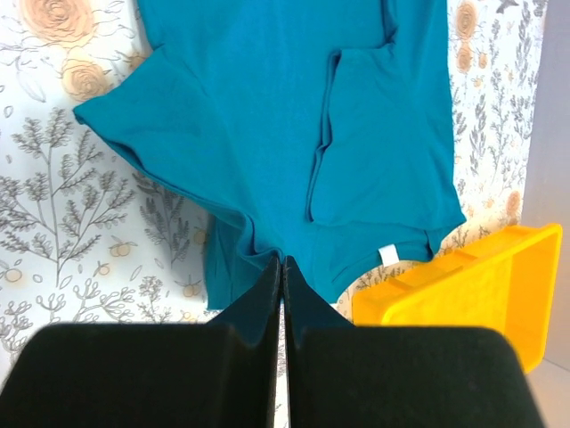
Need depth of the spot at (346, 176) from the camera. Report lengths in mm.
353
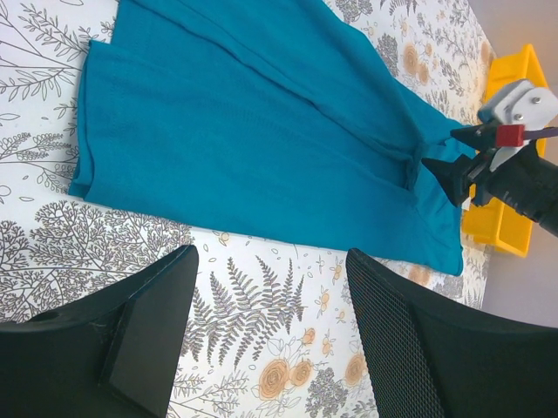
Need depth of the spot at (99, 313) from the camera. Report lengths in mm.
75
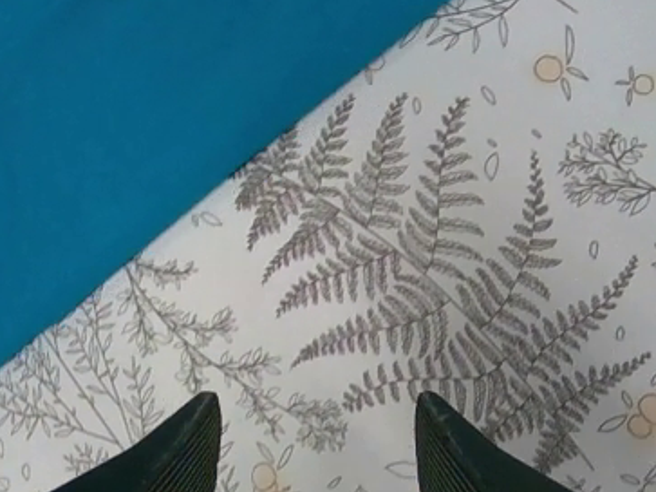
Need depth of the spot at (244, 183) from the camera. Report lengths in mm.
251
